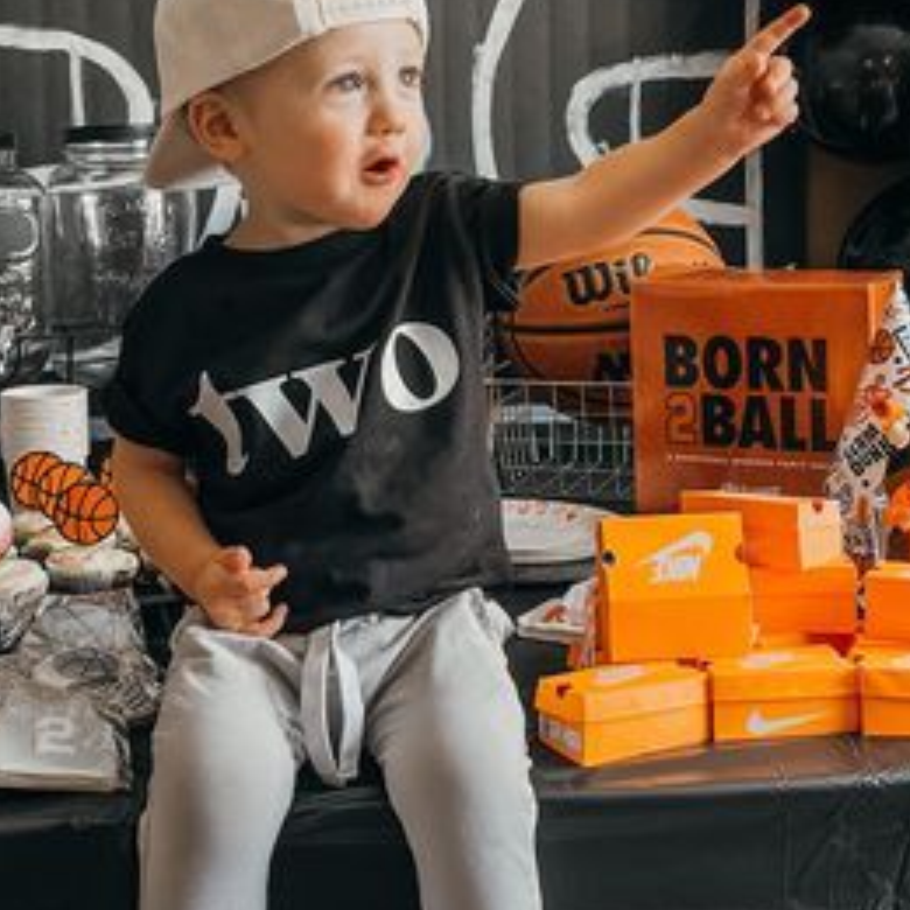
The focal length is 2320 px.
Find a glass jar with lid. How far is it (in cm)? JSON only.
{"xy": [106, 239], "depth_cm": 196.8}
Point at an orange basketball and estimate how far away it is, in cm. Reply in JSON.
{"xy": [593, 302], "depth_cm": 180.9}
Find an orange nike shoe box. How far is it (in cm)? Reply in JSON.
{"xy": [624, 712], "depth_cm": 135.9}
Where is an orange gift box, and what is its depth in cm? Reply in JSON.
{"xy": [747, 376], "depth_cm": 161.3}
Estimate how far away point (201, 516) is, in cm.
143.5
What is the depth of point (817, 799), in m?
1.330
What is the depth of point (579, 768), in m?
1.349
